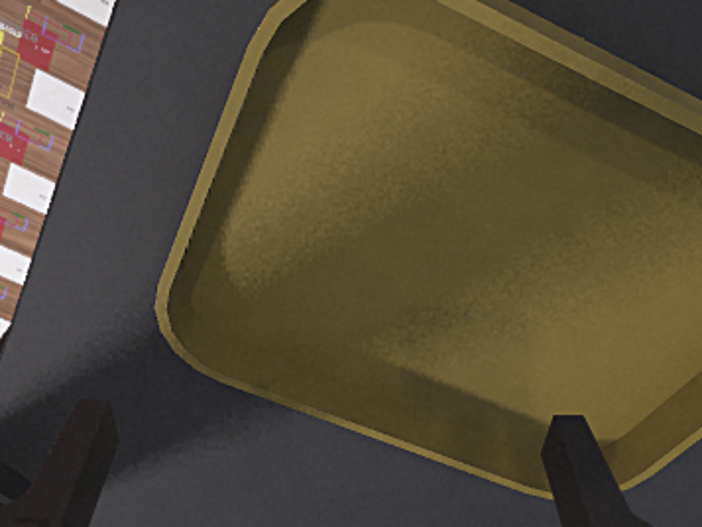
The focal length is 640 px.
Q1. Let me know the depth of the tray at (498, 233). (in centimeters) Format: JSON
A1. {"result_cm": 27.1}

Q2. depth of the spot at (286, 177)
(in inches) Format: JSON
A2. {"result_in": 10.2}

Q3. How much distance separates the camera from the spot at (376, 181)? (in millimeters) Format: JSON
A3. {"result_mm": 259}

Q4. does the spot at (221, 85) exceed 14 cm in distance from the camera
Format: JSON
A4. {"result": true}

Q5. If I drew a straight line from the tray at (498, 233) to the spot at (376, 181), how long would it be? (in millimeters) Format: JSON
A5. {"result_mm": 56}

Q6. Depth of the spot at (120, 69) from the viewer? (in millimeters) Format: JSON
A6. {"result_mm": 239}

